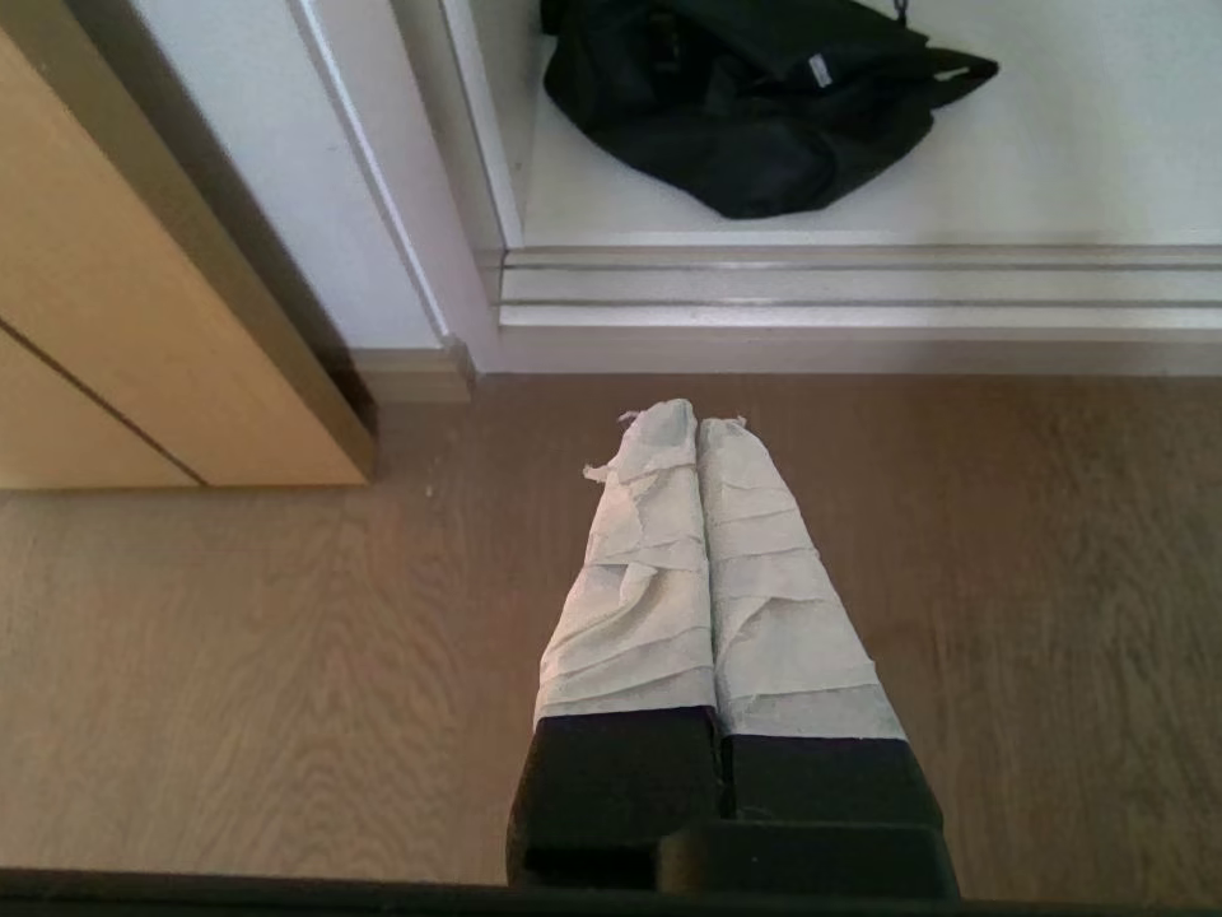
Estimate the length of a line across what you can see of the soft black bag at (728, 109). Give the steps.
Real size ≈ 34.8 cm
Edges: (563, 109), (932, 109)
Apparent size = 932 - 563 = 369 px
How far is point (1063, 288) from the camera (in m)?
0.732
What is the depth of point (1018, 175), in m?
0.778
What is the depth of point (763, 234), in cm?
76.9
